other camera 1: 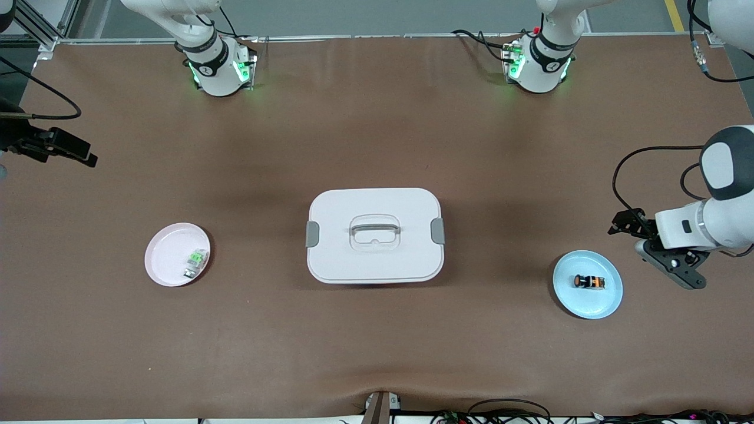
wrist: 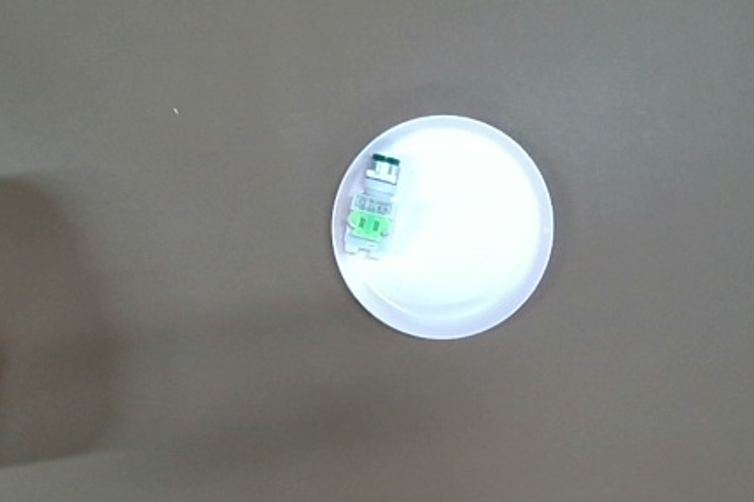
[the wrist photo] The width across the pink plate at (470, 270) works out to 18.5 centimetres.
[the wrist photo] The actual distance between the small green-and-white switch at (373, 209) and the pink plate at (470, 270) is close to 9.9 centimetres.
